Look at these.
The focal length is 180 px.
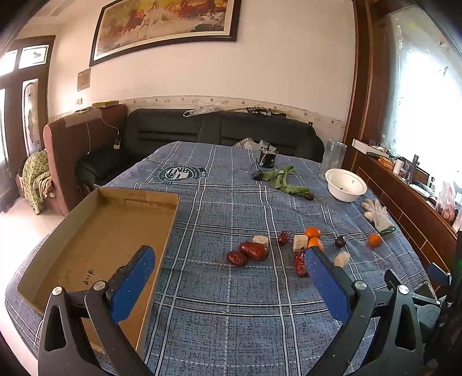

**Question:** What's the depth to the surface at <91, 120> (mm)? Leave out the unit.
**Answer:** 1073

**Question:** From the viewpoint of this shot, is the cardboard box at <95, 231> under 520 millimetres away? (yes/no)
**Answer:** yes

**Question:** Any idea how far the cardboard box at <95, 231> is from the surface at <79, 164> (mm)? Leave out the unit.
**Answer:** 1301

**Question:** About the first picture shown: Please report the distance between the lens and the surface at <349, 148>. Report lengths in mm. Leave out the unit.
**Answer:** 1166

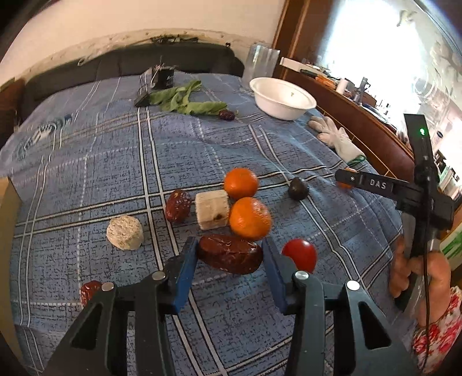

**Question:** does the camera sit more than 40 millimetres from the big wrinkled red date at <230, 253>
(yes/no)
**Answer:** yes

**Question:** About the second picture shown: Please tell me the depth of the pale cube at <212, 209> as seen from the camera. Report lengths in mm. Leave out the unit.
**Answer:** 128

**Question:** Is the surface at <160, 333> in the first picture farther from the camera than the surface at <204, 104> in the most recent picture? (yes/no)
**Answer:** no

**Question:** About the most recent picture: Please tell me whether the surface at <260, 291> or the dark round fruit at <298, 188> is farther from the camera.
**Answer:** dark round fruit at <298, 188>

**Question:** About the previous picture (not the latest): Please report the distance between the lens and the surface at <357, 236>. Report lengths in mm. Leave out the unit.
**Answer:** 326

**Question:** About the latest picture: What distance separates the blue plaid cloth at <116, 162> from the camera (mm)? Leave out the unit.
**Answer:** 164

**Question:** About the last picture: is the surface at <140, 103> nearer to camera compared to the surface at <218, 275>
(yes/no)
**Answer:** no

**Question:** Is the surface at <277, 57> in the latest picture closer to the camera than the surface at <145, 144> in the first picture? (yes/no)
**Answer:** yes

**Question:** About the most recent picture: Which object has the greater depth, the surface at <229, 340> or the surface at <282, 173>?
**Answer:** surface at <282, 173>

